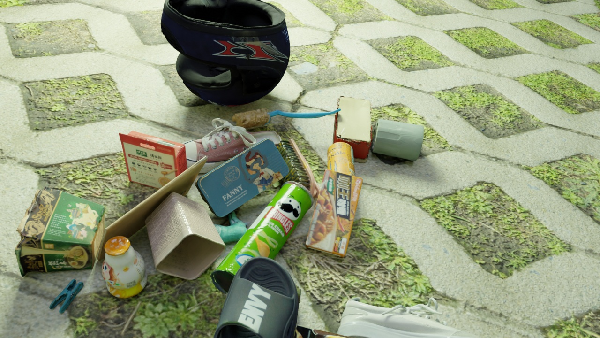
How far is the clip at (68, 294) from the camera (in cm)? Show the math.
Opposite edges: (83, 282), (59, 313)
Real span parallel to the image plane ≈ 6.0 cm
Span in the image = sqrt((83 - 59)^2 + (313 - 282)^2) = 39 px
Focal length ≈ 430 px
Depth = focal length * real span / span in the image = 430 * 6.0 / 39 = 66.2 cm
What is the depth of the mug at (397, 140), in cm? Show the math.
Opposite edges: (372, 136), (422, 144)
Real span parallel to the image plane ≈ 11.8 cm
Span in the image = sqrt((422 - 372)^2 + (144 - 136)^2) = 51 px
Depth = focal length * real span / span in the image = 430 * 11.8 / 51 = 99.5 cm
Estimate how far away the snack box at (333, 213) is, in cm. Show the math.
Opposite edges: (344, 173), (325, 252)
Real span parallel to the image plane ≈ 15.1 cm
Span in the image = sqrt((344 - 325)^2 + (252 - 173)^2) = 81 px
Depth = focal length * real span / span in the image = 430 * 15.1 / 81 = 80.2 cm
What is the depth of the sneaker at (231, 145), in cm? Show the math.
Opposite edges: (188, 166), (275, 132)
Real span parallel to the image plane ≈ 20.1 cm
Span in the image = sqrt((275 - 188)^2 + (166 - 132)^2) = 93 px
Depth = focal length * real span / span in the image = 430 * 20.1 / 93 = 92.9 cm
